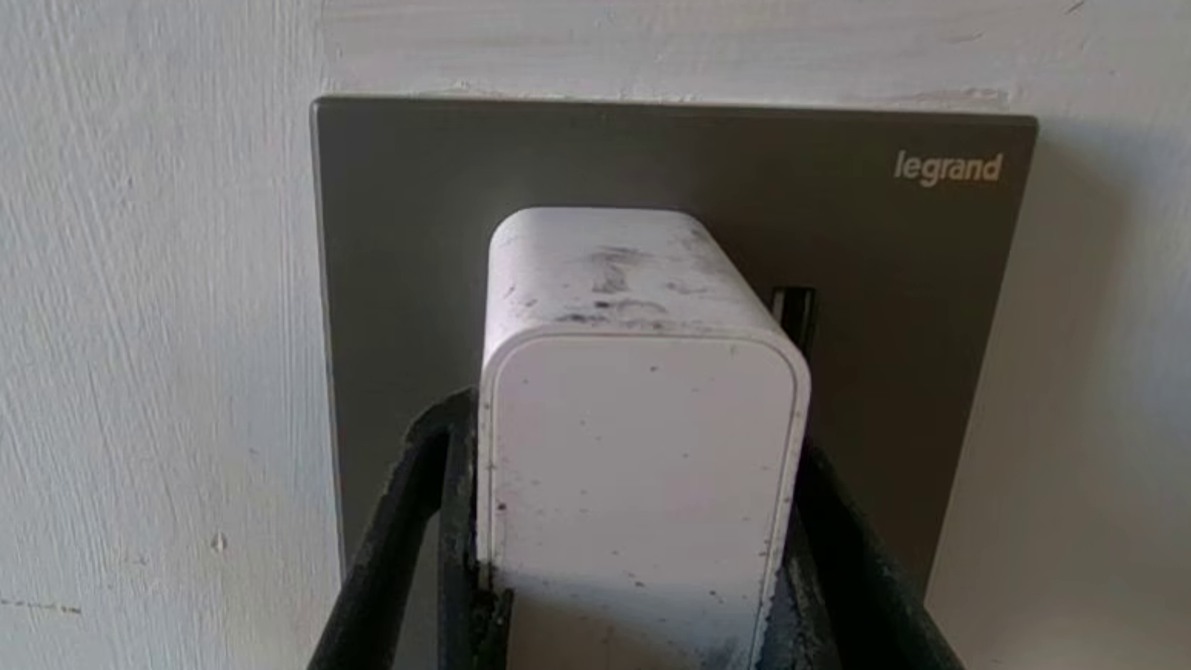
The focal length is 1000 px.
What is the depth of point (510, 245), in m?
0.119
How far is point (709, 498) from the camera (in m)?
0.096
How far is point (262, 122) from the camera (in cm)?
13.2
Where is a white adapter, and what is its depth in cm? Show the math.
Pixel: (644, 384)
Edges: (476, 508), (785, 520)
Apparent size = sqrt((785 - 476)^2 + (520 - 508)^2) = 309 px
Physical size: about 3.0 cm
Depth = focal length * physical size / apparent size = 1000 * 3.0 / 309 = 9.7 cm
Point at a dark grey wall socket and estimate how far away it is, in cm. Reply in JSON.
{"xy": [856, 203], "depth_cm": 12.8}
